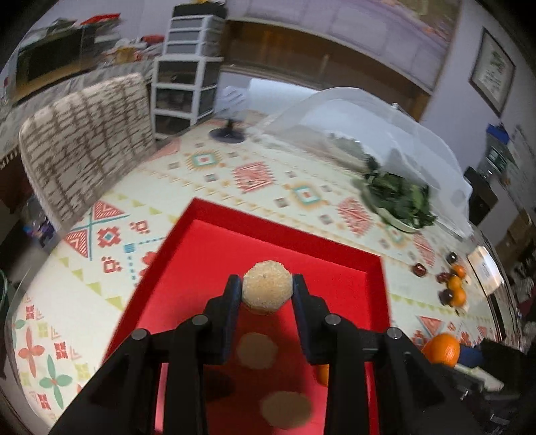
width across the beige chunk at column 267, row 289 (inches) ... 1.2
depth order the red tray at column 214, row 242 vs the beige chunk at column 267, row 289 - farther ... red tray
